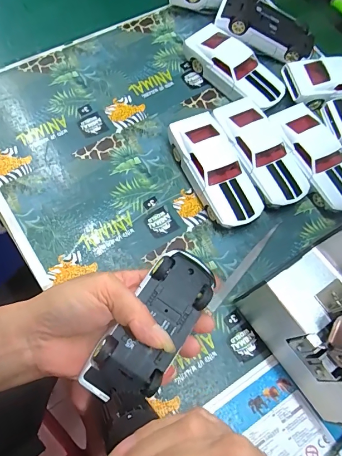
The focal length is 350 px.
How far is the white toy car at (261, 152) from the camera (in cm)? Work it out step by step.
Opposite edges: (233, 102), (294, 203)
Physical size ≈ 12.7 cm
Size in pixels = √((294 - 233)² + (203 - 102)²) = 118 px
Distance = focal length × physical size / size in pixels = 350 × 12.7 / 118 = 37.7 cm
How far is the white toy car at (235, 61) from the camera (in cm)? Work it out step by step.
Opposite edges: (190, 35), (276, 104)
Physical size ≈ 12.9 cm
Size in pixels = √((276 - 190)² + (104 - 35)²) = 110 px
Distance = focal length × physical size / size in pixels = 350 × 12.9 / 110 = 41.0 cm
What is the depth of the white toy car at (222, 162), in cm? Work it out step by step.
Opposite edges: (184, 118), (247, 224)
Physical size ≈ 12.8 cm
Size in pixels = √((247 - 184)² + (224 - 118)²) = 123 px
Distance = focal length × physical size / size in pixels = 350 × 12.8 / 123 = 36.4 cm
